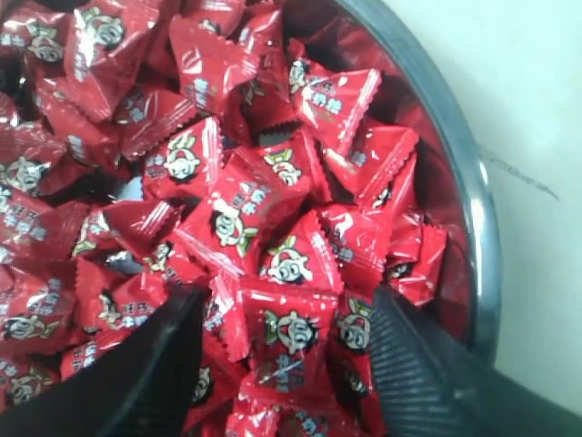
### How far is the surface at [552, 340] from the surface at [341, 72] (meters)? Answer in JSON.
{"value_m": 0.120}

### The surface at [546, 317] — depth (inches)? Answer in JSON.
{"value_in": 6.3}

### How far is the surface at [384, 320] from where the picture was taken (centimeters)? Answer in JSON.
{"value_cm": 10.5}

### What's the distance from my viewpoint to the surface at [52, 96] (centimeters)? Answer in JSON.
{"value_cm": 15.1}

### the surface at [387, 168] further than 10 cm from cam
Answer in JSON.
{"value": true}

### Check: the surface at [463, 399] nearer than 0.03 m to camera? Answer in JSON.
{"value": false}

